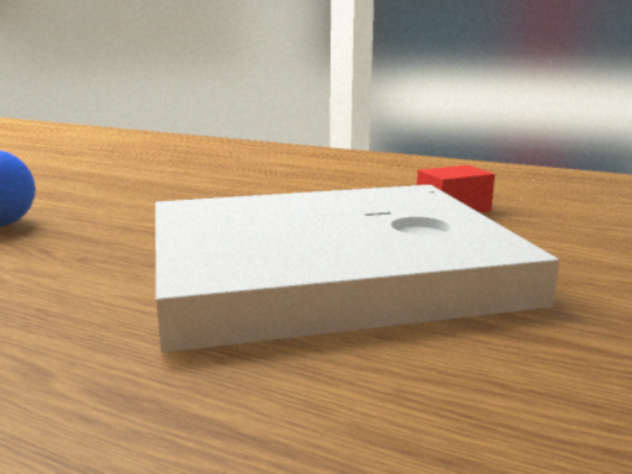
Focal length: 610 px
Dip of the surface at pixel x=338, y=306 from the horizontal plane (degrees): 90°
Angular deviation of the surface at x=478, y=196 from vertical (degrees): 0°
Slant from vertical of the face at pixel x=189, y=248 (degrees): 90°
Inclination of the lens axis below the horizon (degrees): 19°
